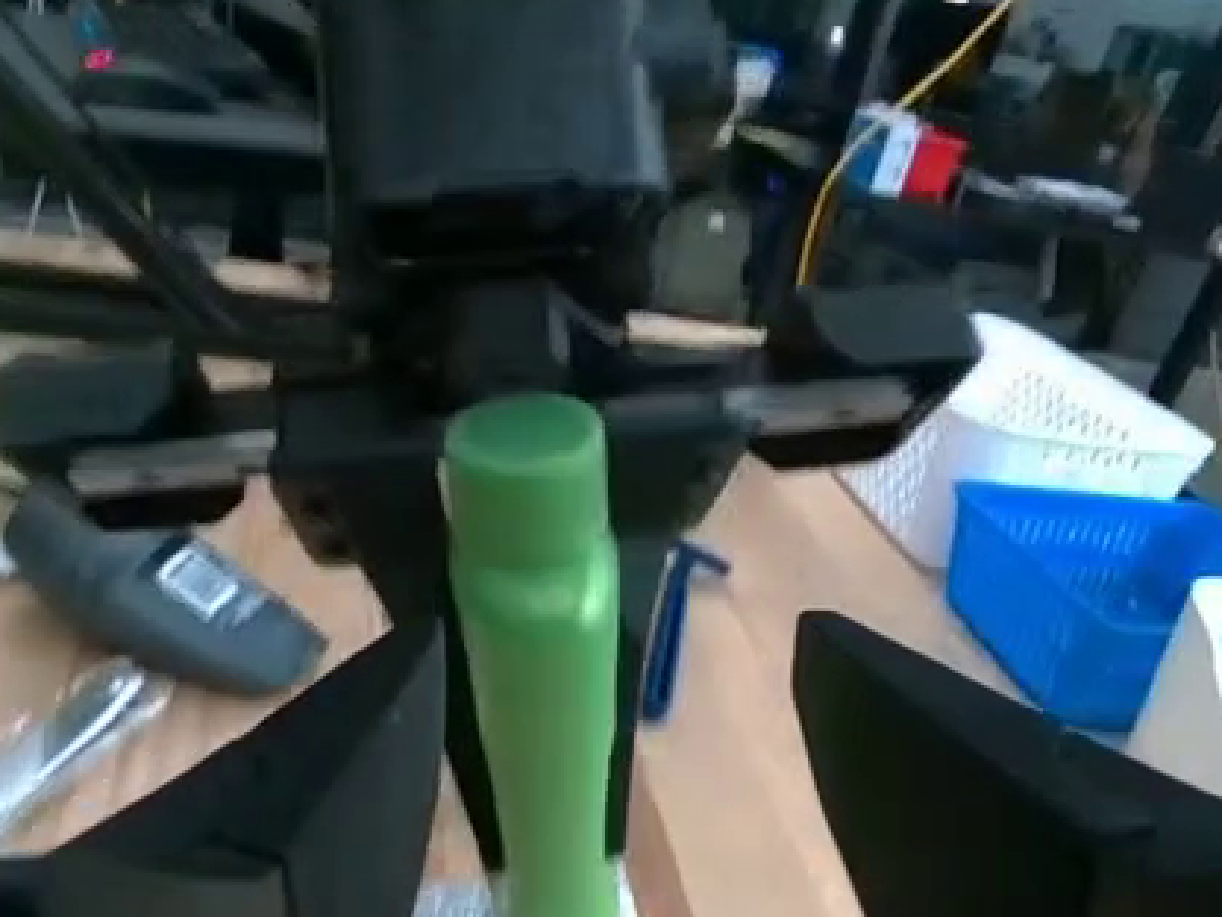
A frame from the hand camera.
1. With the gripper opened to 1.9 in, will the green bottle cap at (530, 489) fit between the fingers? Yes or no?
Yes.
